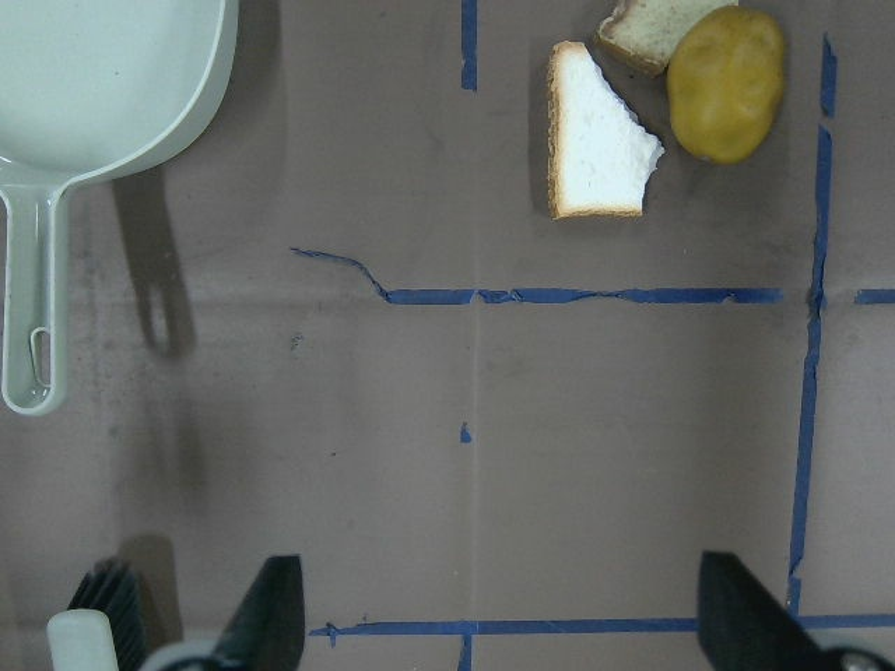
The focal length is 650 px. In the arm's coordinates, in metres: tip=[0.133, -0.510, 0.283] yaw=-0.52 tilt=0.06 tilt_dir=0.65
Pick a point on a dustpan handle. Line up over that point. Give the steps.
Dustpan handle: at (35, 301)
Where the gripper would land: (460, 395)
Offset right in the picture ~ -0.236 m
Offset up in the picture ~ 0.071 m
Picture right, in the arm's axes = (cos(yaw), sin(yaw)) = (cos(-0.52), sin(-0.52)) = (0.868, -0.497)
Picture up, in the arm's axes = (-sin(yaw), cos(yaw)) = (0.497, 0.868)
Move = offset right * picture right + offset up * picture up = -0.236 * (0.868, -0.497) + 0.071 * (0.497, 0.868) = (-0.170, 0.179) m
Goal = tip + move = (0.133, -0.510) + (-0.170, 0.179) = (-0.037, -0.331) m
Distance to move = sqrt((-0.170)**2 + 0.179**2) = 0.247 m
Lined up to begin with (within 0.02 m)? 0.247 >= 0.02, so no
